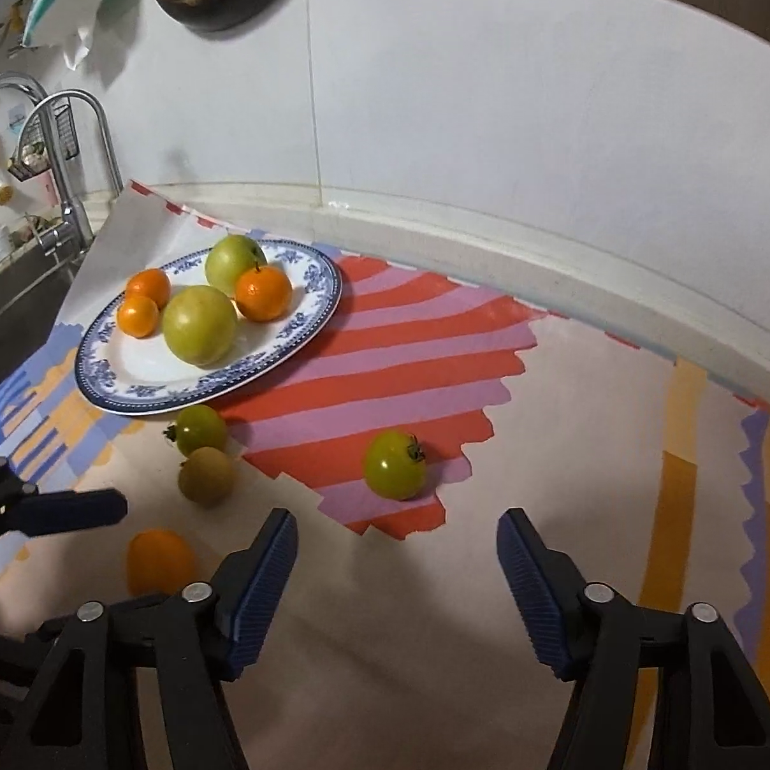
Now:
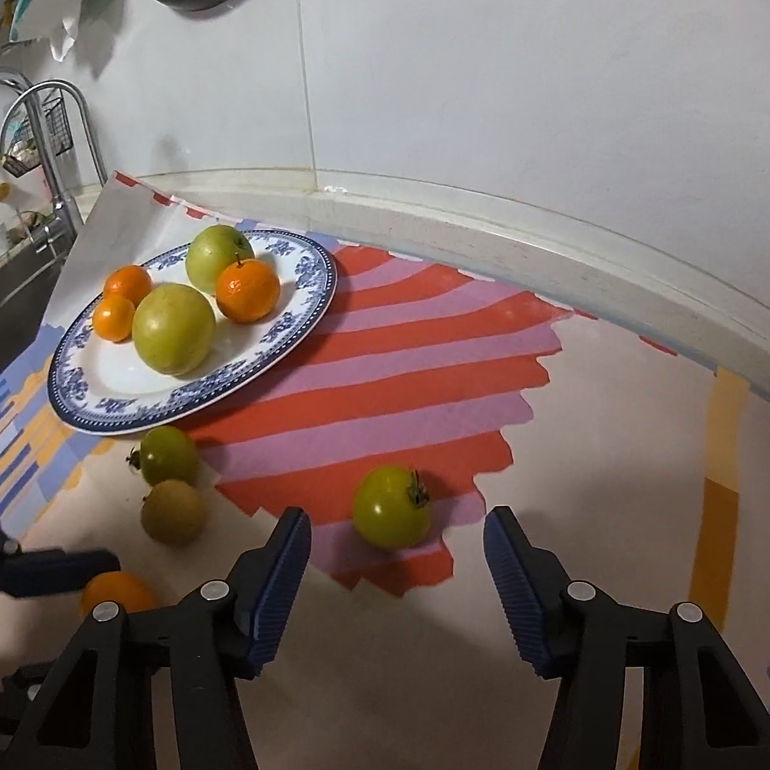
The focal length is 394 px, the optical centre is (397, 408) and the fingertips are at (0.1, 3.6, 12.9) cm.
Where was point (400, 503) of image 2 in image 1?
[402, 458]
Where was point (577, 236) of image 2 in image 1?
[553, 248]
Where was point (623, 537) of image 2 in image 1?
[589, 498]
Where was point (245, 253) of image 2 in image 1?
[260, 260]
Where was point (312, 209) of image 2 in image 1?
[317, 222]
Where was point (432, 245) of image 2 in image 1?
[426, 255]
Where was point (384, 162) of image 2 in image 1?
[383, 181]
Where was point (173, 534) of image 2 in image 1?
[206, 494]
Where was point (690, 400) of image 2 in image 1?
[650, 387]
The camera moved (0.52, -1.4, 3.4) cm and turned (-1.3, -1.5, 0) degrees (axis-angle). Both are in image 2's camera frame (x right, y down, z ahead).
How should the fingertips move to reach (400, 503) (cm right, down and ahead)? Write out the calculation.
In image 1: (402, 458)
Lens distortion: small
With the camera's turn undone = (402, 458) rotated by (1.3, 1.5, 0) degrees = (412, 449)
Shift in y = 449 - 503 = -54 px
Pixels from centre = 449 - 408 = 41 px
Depth = (focal length · move down - pixels from centre · move ahead) / shift = (394 · (-1.4) - 41 · 3.4) / (-54) = (-551.6 - 139.4) / (-54) = -691 / (-54) = 12.8 cm
Right of the camera = (x - centre x) · depth / focal length = (400 - 397) · 12.8 / 394 = 0.1 cm
Down from the camera = (y - centre y) · depth / focal length = (503 - 408) · 12.8 / 394 = 3.1 cm
Offset = (right, down, depth) - fingertips = (0.1, 3.1, 12.8) - (0.1, 3.6, 12.9) = (0.0, -0.5, -0.1) cm
Is that point where the fingertips would close? yes
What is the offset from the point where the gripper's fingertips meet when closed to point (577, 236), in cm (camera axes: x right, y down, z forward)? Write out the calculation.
In image 1: (553, 248)
Lens distortion: too large to triangulate
Estimated depth ≈ 19.5 cm
Right of the camera ≈ 10.4 cm
Down from the camera ≈ -10.0 cm
Offset = (right, down, depth) - fingertips = (10.4, -10.0, 19.5) - (0.1, 3.6, 12.9) = (10.3, -13.6, 6.6) cm
Is that point where the fingertips would close? no
